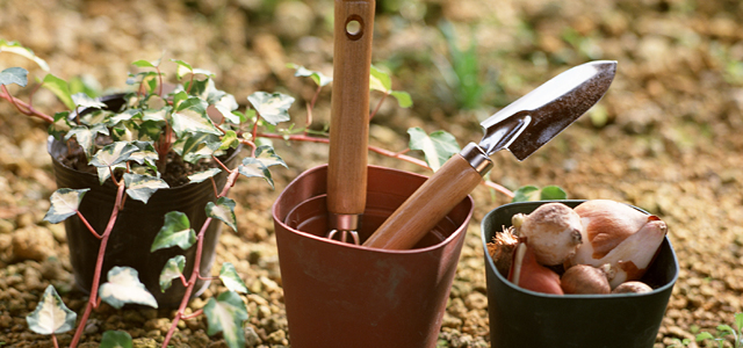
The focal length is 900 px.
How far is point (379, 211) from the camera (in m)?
0.741
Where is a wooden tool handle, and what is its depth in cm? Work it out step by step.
Location: (426, 205)
Edge pixels: (375, 247), (471, 166)
Apparent size = √((471 − 375)² + (247 − 166)²) = 126 px
Actual size ≈ 9.2 cm
Distance from the camera = focal length × actual size ÷ apparent size = 900 × 9.2 ÷ 126 = 65.7 cm
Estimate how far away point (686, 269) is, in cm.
88.0
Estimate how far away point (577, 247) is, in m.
0.635
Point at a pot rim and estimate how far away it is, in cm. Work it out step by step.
Location: (363, 247)
Edge pixels: (271, 208), (466, 229)
Apparent size = √((466 − 271)² + (229 − 208)²) = 196 px
Actual size ≈ 13.9 cm
Distance from the camera = focal length × actual size ÷ apparent size = 900 × 13.9 ÷ 196 = 63.8 cm
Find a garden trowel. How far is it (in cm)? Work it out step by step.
Location: (498, 135)
Edge pixels: (368, 246), (612, 60)
Apparent size = √((612 − 368)² + (246 − 60)²) = 307 px
Actual size ≈ 22.3 cm
Distance from the camera = focal length × actual size ÷ apparent size = 900 × 22.3 ÷ 307 = 65.4 cm
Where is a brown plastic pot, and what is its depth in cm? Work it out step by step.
Location: (136, 227)
Edge pixels: (57, 186), (213, 260)
Apparent size = √((213 − 57)² + (260 − 186)²) = 173 px
Actual size ≈ 14.0 cm
Distance from the camera = focal length × actual size ÷ apparent size = 900 × 14.0 ÷ 173 = 72.8 cm
